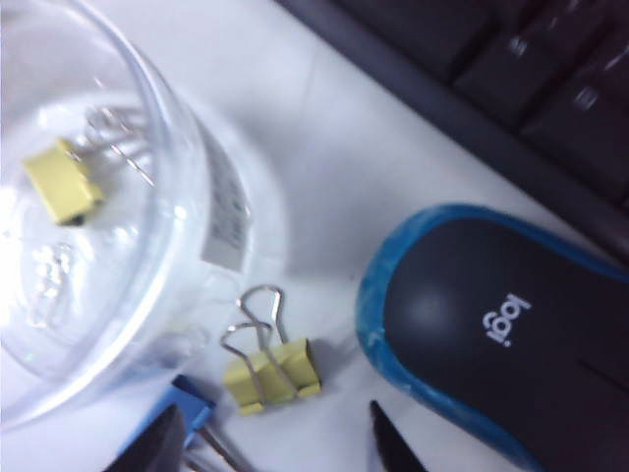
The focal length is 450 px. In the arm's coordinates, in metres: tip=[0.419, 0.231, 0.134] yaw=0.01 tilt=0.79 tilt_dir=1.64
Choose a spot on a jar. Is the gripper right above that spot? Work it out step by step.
Jar: at (175, 251)
Going straight down, the gripper lands at: (298, 390)
Error right in the picture ≈ -0.021 m
Error up in the picture ≈ 0.031 m
Picture right, in the arm's axes = (cos(yaw), sin(yaw)) = (cos(0.01), sin(0.01)) = (1.000, 0.010)
Picture up, in the arm's axes = (-sin(yaw), cos(yaw)) = (-0.010, 1.000)
Move = error right * picture right + error up * picture up = -0.021 * (1.000, 0.010) + 0.031 * (-0.010, 1.000) = (-0.021, 0.031) m
New position = tip + move = (0.419, 0.231) + (-0.021, 0.031) = (0.398, 0.262) m
Distance to move = sqrt((-0.021)^2 + 0.031^2) = 0.037 m
Lined up (within 0.02 m)? 0.037 >= 0.02, so no
